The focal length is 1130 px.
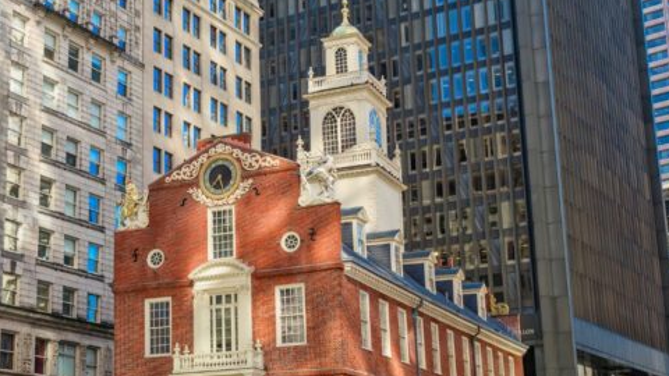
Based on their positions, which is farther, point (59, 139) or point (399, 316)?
point (59, 139)

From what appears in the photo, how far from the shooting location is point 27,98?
217 ft

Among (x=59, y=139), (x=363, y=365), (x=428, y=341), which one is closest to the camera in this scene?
(x=363, y=365)

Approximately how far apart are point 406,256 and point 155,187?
21.1 meters

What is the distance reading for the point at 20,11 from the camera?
2629 inches

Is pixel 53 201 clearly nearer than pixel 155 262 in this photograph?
No

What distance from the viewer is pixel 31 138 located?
217ft

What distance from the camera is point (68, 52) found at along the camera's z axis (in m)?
70.9

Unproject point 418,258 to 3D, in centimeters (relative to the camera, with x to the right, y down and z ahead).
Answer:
(479, 407, 6618)

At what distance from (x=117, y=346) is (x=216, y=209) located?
7742mm

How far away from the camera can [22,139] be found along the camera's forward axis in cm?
6549

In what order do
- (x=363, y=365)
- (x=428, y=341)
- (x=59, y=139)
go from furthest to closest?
(x=59, y=139) > (x=428, y=341) > (x=363, y=365)

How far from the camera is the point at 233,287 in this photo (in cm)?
4889

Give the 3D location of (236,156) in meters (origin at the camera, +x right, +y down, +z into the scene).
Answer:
(-4.39, -1.40, 50.19)

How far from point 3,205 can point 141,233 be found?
51.6 feet

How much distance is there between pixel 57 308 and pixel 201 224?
66.5 ft

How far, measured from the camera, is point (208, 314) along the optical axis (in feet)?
162

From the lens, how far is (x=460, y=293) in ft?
227

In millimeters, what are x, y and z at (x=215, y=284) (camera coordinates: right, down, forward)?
(-5211, 4234, 49086)

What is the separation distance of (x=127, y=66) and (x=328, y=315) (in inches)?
1379

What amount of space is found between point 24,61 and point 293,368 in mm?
29730

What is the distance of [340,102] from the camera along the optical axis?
6533 centimetres

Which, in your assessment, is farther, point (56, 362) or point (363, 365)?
point (56, 362)
